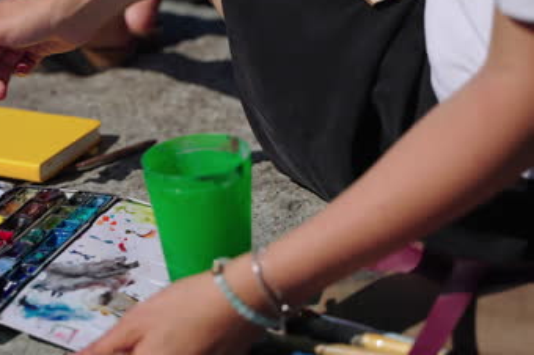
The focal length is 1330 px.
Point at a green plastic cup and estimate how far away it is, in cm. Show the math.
Location: (200, 200)
Endpoints: (200, 134), (200, 270)
Size in the image = 270 - 134 = 136 px
Physical size ~ 10.1 cm
Distance from the camera = focal length * physical size / size in the image = 1330 * 10.1 / 136 = 98.8 cm
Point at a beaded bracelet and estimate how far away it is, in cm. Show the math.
Location: (241, 303)
Endpoints: (212, 263), (274, 332)
Size in the image = sqrt((274 - 212)**2 + (332 - 263)**2) = 93 px
Physical size ~ 6.1 cm
Distance from the camera = focal length * physical size / size in the image = 1330 * 6.1 / 93 = 87.2 cm
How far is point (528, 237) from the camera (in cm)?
94.8
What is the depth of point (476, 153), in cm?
83.2
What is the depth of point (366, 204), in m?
0.85
